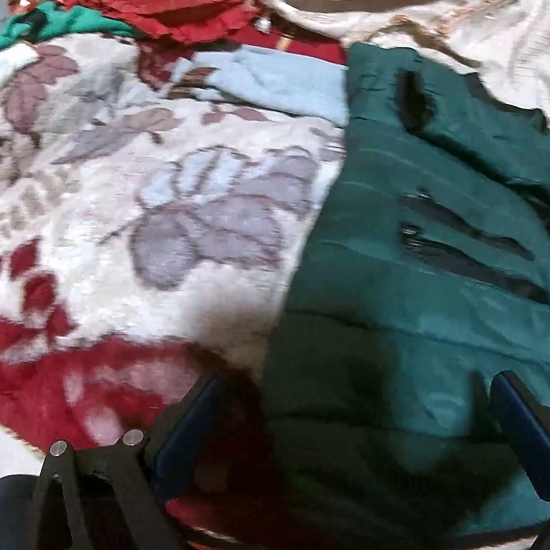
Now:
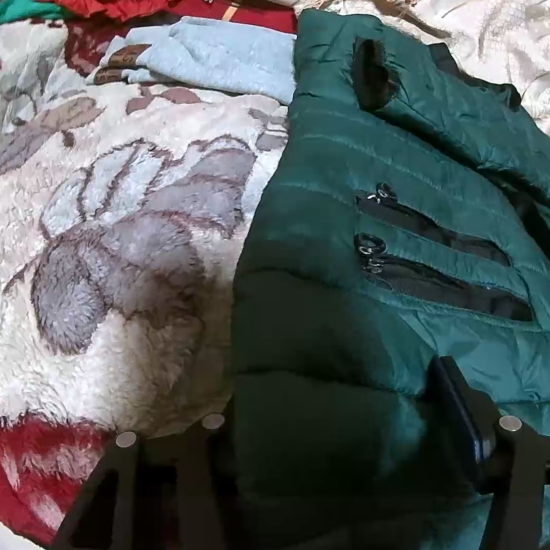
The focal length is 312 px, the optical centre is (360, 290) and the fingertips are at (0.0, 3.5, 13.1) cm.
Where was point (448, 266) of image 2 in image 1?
[476, 253]
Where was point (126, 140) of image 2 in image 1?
[209, 144]
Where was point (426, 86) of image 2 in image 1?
[461, 111]
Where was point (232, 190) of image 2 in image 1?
[304, 185]
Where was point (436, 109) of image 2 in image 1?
[469, 131]
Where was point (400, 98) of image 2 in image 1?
[437, 121]
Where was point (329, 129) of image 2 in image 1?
[379, 145]
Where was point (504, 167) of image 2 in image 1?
[531, 182]
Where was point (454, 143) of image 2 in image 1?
[485, 160]
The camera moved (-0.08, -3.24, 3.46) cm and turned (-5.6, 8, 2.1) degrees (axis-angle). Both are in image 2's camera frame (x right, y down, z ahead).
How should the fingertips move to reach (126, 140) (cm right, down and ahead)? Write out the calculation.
In image 1: (209, 144)
Lens distortion: too large to triangulate
Depth ≈ 13.9 cm
Right of the camera ≈ -14.9 cm
Down from the camera ≈ -9.6 cm
Offset = (right, down, depth) − fingertips = (-14.9, -9.6, 13.9) − (0.0, 3.5, 13.1) = (-14.9, -13.1, 0.8) cm
Would the fingertips close on that exact spot? no
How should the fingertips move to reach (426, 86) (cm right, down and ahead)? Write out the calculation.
In image 1: (461, 111)
Lens distortion: too large to triangulate
Depth ≈ 24.3 cm
Right of the camera ≈ 6.2 cm
Down from the camera ≈ -19.2 cm
Offset = (right, down, depth) − fingertips = (6.2, -19.2, 24.3) − (0.0, 3.5, 13.1) = (6.2, -22.7, 11.2) cm
Would the fingertips close on that exact spot? no
